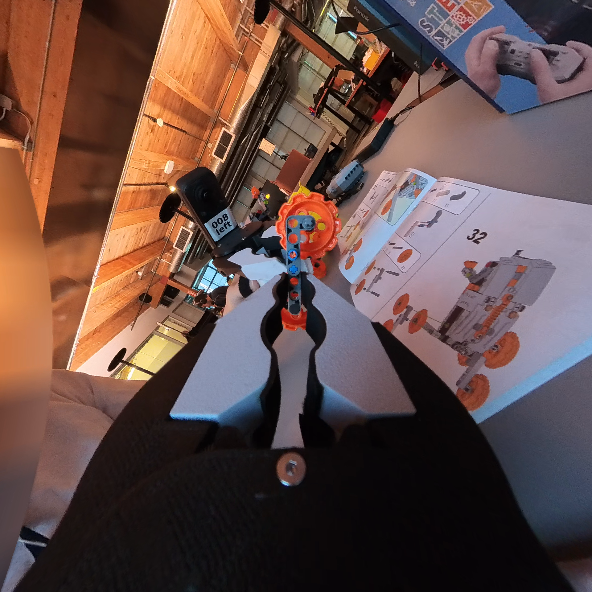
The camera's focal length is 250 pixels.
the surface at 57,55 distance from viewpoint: 214 centimeters
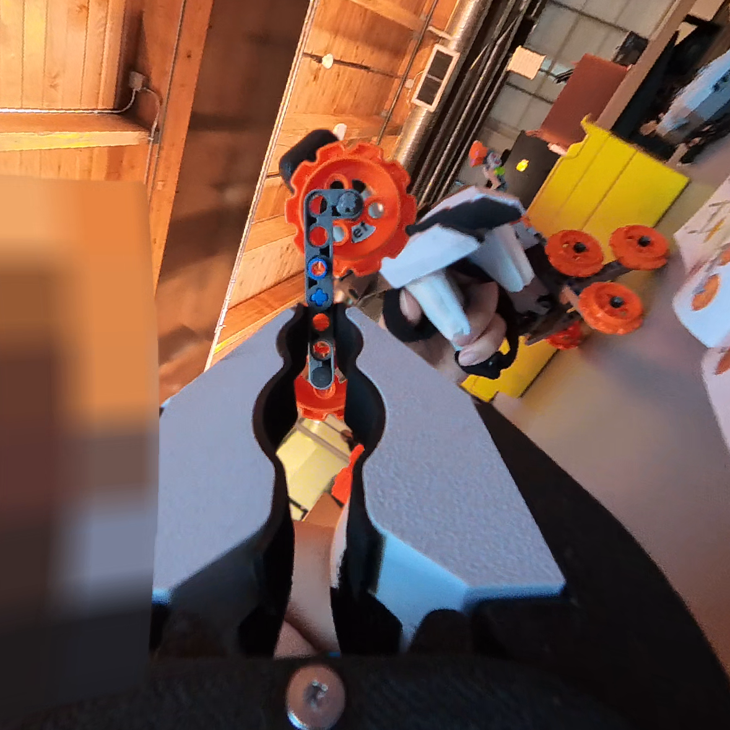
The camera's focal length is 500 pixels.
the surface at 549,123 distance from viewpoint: 261 centimeters
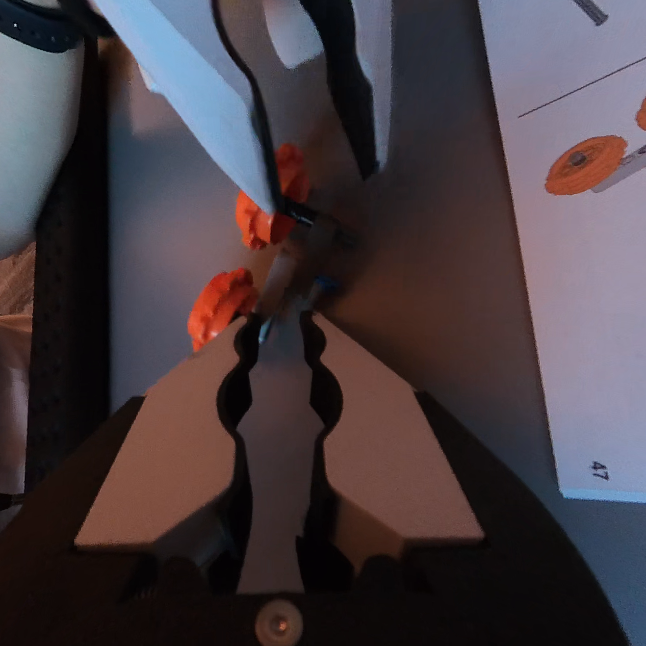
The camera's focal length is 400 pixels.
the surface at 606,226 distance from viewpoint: 11 centimeters
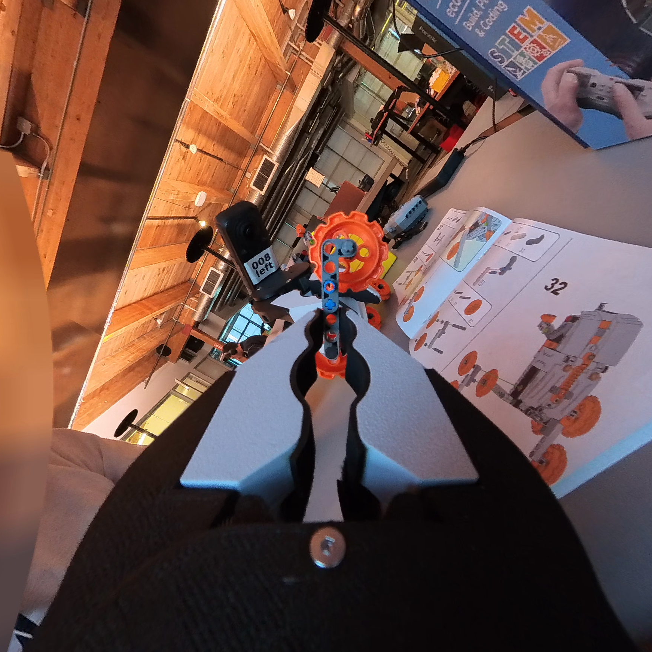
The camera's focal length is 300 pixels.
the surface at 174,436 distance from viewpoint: 7 centimeters
